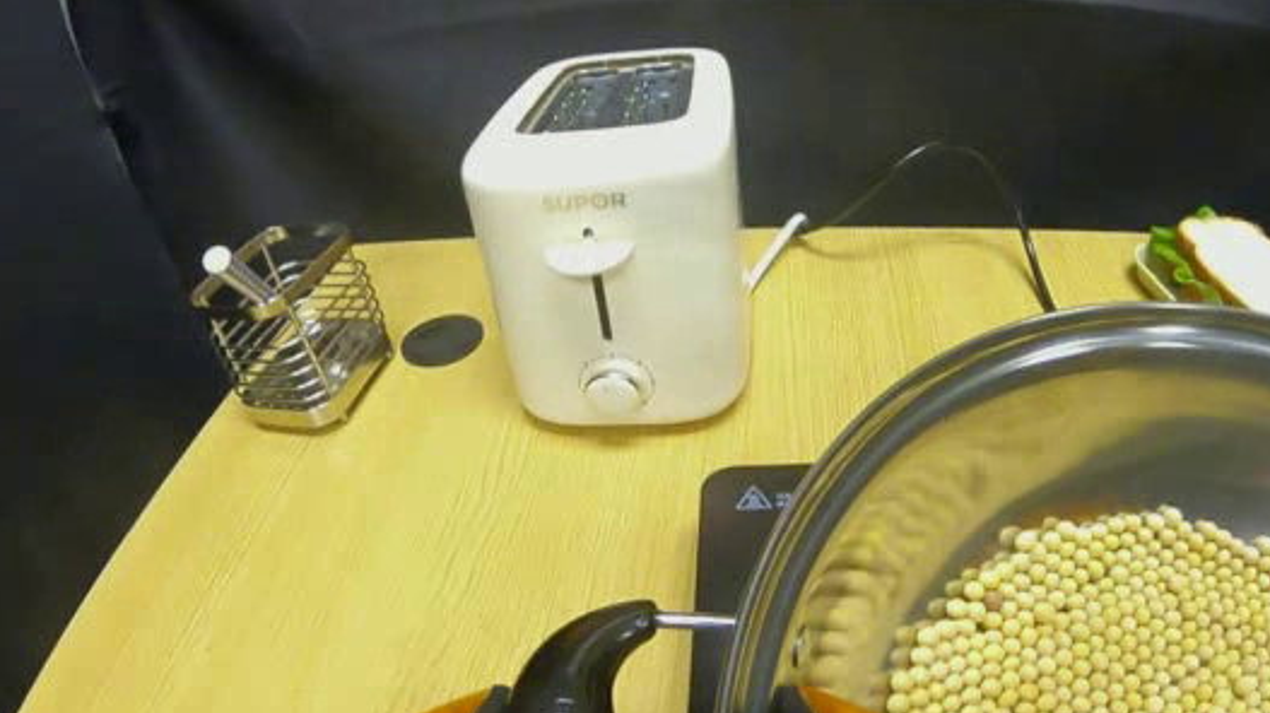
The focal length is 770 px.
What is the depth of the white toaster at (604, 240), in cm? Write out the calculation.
True size: about 11.5 cm
Edges: (478, 251), (742, 230)
Size in pixels = sqrt((742 - 478)^2 + (251 - 230)^2) = 265 px
Depth = focal length * true size / size in pixels = 770 * 11.5 / 265 = 33.4 cm
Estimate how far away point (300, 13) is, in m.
0.503
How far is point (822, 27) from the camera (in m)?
0.526
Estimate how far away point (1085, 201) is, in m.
0.597
